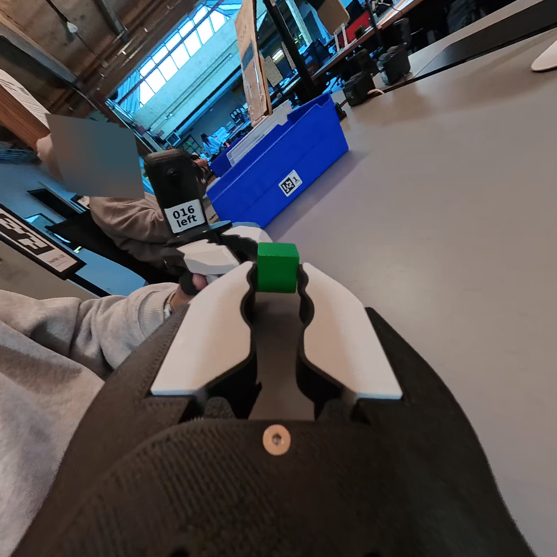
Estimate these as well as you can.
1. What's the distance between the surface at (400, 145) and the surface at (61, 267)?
approximately 92 centimeters
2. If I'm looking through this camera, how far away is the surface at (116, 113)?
approximately 491 centimeters
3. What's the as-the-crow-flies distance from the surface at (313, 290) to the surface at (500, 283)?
approximately 13 centimeters
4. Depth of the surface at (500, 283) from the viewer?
approximately 15 centimeters
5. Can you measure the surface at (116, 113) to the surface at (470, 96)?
approximately 670 centimeters
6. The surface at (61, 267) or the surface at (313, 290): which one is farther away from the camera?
the surface at (61, 267)
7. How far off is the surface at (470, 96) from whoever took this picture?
approximately 31 centimeters
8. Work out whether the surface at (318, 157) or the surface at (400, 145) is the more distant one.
the surface at (318, 157)
